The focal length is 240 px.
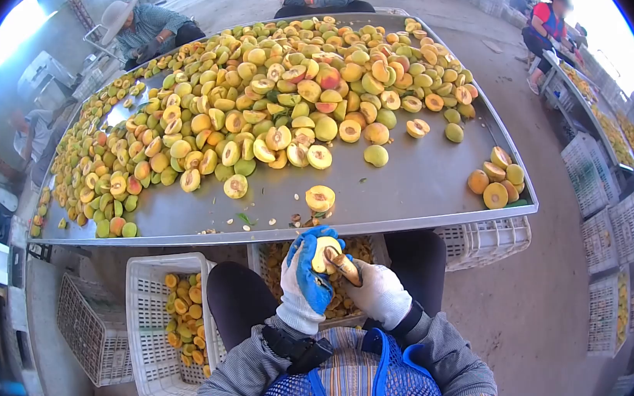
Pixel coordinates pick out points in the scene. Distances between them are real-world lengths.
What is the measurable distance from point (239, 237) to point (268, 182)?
17.2cm

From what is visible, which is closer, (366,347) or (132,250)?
(366,347)

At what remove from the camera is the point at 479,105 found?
2.040ft

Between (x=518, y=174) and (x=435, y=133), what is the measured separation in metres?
0.270

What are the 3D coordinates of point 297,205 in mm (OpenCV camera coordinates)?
(-42, 17, 521)

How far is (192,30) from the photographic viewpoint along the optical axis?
1086mm

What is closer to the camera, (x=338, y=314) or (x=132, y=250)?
(x=338, y=314)

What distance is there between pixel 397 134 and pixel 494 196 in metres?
0.300

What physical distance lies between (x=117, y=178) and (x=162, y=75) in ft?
2.510

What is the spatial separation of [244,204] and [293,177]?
134 millimetres

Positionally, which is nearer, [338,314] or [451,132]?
[451,132]

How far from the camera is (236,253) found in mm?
895

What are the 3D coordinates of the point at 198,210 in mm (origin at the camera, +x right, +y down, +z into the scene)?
(-295, 28, 542)

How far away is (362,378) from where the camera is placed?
9.49 inches

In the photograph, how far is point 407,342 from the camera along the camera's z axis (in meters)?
0.293

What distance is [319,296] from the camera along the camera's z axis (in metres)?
0.305

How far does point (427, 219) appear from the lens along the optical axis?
0.423 metres

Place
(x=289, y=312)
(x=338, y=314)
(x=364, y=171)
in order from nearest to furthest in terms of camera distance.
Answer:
(x=289, y=312) < (x=364, y=171) < (x=338, y=314)

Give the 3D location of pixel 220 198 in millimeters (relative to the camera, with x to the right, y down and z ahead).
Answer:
(-235, 0, 549)

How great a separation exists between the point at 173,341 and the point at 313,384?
77.6 cm

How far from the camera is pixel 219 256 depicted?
2.862ft

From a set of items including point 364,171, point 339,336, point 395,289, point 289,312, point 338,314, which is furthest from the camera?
point 338,314

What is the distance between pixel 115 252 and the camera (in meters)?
0.926
